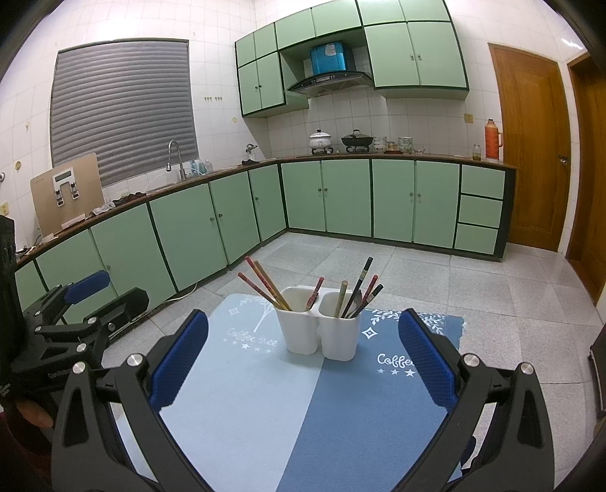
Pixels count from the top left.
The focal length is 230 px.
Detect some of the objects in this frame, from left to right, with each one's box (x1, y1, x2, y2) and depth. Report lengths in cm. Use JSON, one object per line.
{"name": "blue tablecloth", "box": [161, 294, 463, 492], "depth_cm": 31.4}
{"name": "range hood", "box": [287, 70, 374, 97], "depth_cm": 178.3}
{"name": "white cooking pot", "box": [309, 129, 332, 149], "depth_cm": 209.8}

